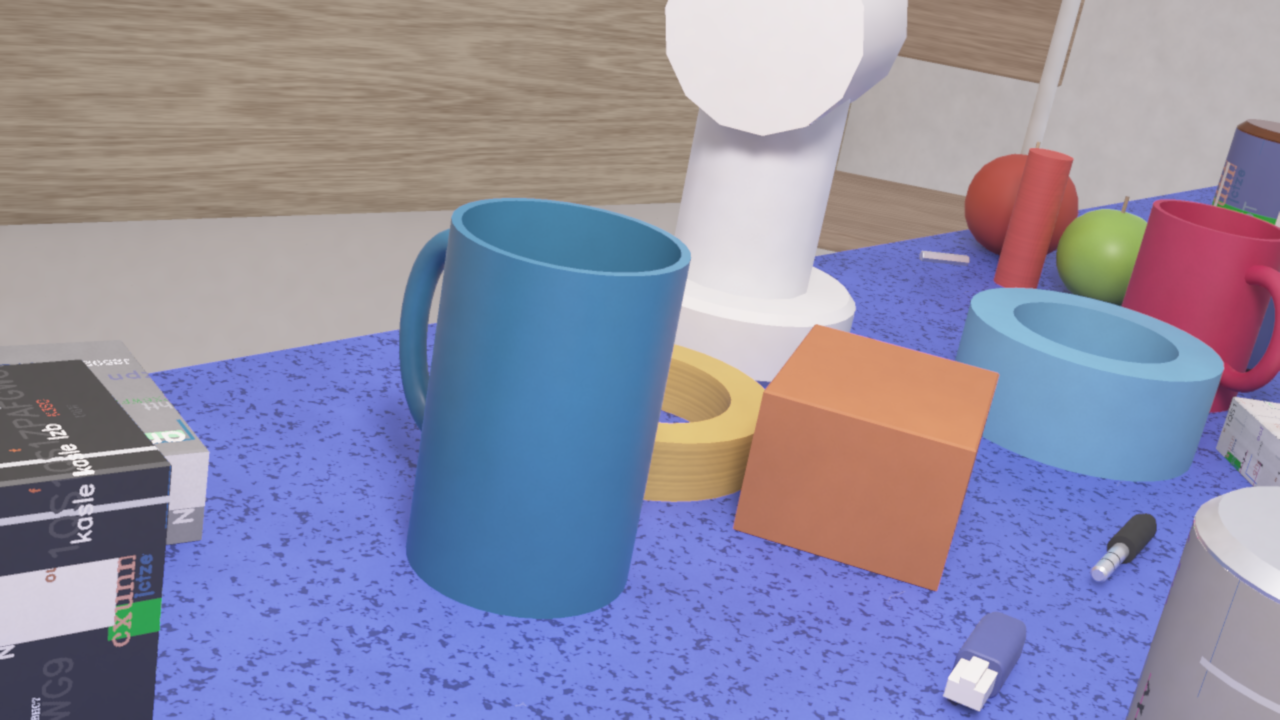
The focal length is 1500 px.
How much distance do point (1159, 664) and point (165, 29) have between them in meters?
2.884

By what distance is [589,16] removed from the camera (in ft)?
11.701

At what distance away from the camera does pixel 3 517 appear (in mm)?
323

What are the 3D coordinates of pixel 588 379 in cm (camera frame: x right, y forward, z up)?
(-1.5, 43.5, -0.6)

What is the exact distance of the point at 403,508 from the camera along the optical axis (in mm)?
514

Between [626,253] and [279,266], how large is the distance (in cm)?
256.6

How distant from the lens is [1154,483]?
0.661 meters

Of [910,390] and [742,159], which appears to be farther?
[742,159]

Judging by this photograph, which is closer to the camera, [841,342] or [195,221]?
[841,342]

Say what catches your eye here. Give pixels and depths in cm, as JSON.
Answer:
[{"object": "plug", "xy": [1125, 545], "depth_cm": 57.2}]

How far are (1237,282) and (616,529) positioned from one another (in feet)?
1.372

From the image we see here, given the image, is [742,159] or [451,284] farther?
[742,159]

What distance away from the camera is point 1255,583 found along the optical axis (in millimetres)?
323

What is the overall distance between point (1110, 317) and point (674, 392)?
0.235 metres

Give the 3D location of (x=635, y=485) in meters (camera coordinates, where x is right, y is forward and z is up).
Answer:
(-0.001, 0.466, -0.039)

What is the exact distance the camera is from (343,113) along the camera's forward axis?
10.682 feet

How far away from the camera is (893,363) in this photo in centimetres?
57.6

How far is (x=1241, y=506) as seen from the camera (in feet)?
1.159
